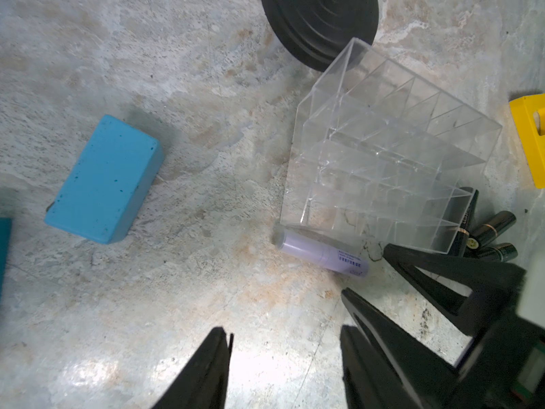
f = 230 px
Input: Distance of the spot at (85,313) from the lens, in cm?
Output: 13.8
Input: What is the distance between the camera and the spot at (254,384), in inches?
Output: 6.5
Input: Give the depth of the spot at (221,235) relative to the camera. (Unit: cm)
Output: 16.5
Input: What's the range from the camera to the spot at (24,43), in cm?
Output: 13.8
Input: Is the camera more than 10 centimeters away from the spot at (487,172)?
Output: yes
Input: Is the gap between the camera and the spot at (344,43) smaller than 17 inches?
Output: yes
